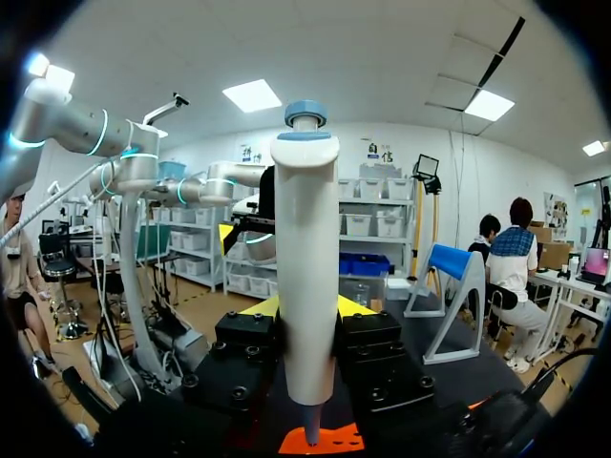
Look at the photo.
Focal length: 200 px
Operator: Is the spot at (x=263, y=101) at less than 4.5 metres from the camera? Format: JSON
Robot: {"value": true}
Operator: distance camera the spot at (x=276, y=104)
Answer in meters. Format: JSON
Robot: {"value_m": 2.30}
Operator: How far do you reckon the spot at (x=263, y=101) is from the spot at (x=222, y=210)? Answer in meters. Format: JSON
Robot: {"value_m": 1.68}
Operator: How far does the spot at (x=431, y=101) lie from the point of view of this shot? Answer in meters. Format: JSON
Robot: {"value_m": 1.82}
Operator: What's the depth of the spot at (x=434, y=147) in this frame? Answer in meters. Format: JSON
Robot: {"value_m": 2.41}
